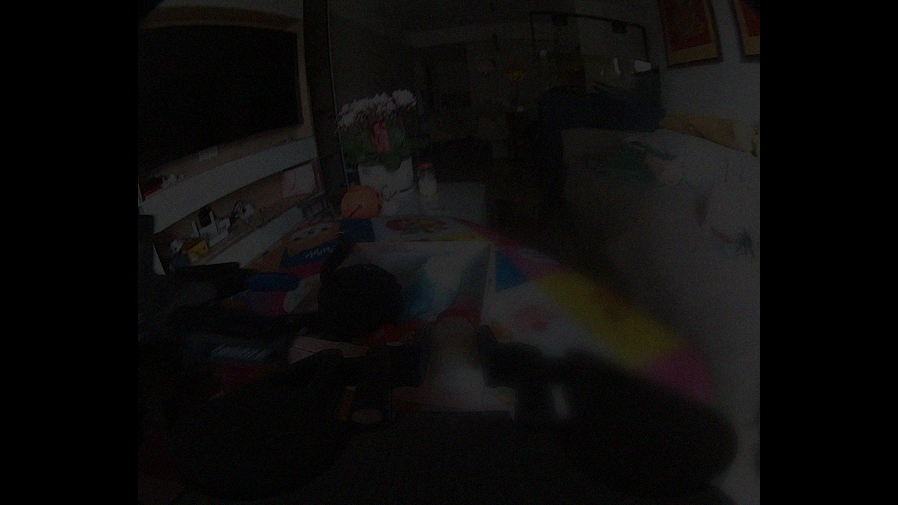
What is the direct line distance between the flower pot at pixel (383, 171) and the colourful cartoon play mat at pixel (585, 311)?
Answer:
1.041 m
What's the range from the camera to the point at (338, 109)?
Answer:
2.581 m
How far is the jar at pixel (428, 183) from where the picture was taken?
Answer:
1.225 m
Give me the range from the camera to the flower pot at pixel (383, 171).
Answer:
1.148 m
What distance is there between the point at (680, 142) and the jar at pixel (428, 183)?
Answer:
1.407 m
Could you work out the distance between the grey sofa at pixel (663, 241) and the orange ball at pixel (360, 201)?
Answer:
0.946 m
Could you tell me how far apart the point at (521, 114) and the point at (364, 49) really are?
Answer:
2.315 m
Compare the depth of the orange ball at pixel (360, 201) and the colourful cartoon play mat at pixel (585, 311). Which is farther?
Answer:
the orange ball
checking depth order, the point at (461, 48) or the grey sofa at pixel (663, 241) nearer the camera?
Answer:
the grey sofa at pixel (663, 241)
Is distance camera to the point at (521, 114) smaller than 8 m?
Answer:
yes
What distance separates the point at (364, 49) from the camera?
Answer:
2.922 m
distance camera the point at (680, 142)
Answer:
1.133 m
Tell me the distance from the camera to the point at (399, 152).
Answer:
1.145 m
